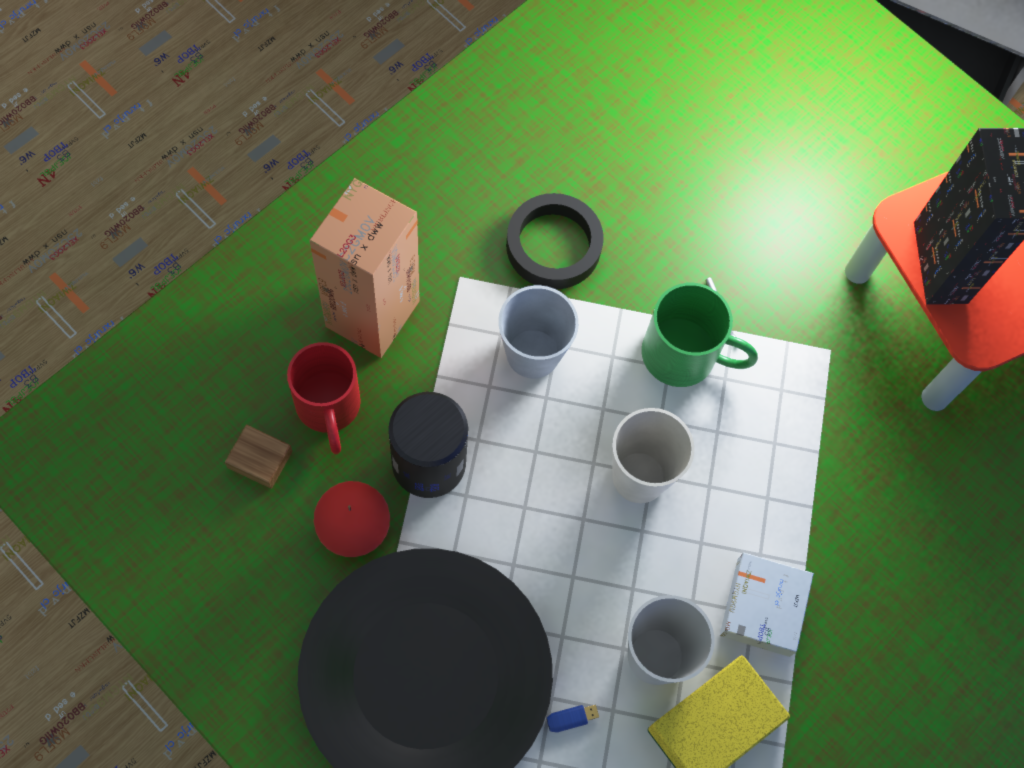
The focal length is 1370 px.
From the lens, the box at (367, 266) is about 1.23 m away.
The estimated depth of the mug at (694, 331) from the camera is 1.43 m.
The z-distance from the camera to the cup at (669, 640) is 1.32 m.
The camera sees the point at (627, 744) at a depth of 1.28 m.
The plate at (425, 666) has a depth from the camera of 1.29 m.
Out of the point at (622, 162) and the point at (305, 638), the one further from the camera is the point at (622, 162).
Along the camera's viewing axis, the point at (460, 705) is 1.28 m out.
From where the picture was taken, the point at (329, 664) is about 1.28 m away.
